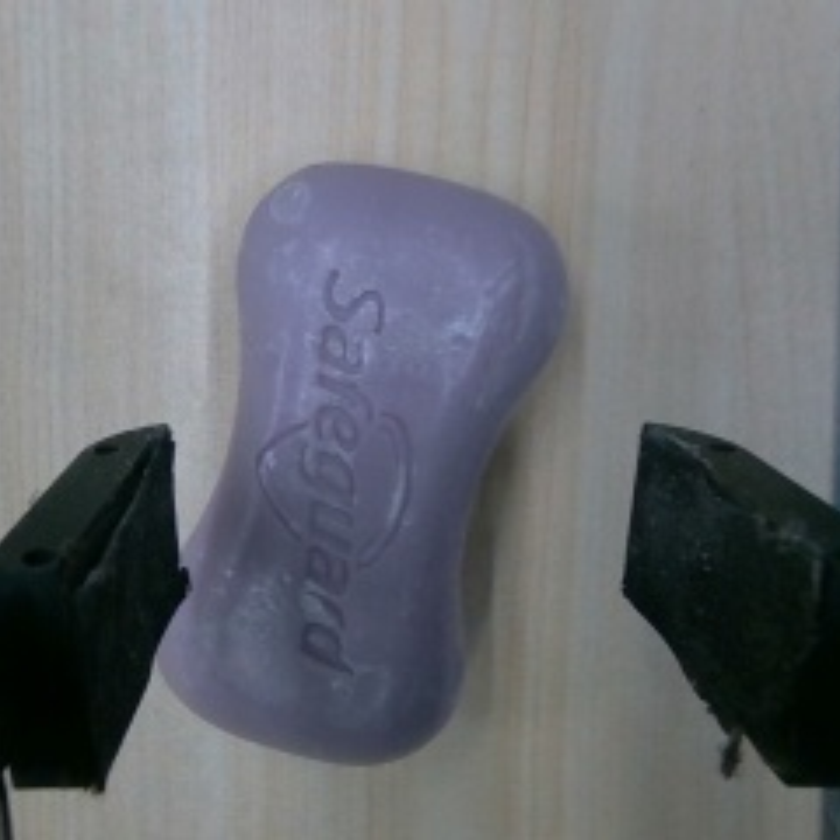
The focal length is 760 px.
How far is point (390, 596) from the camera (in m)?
0.11
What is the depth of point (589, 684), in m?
0.14
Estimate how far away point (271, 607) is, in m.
0.11
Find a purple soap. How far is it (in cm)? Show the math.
Position in the image: (372, 463)
Endpoints: (285, 751), (427, 181)
Size in the image = sqrt((427 - 285)^2 + (751 - 181)^2) = 587 px
Real size ≈ 8.8 cm
Depth = focal length * real size / size in the image = 760 * 8.8 / 587 = 11.4 cm
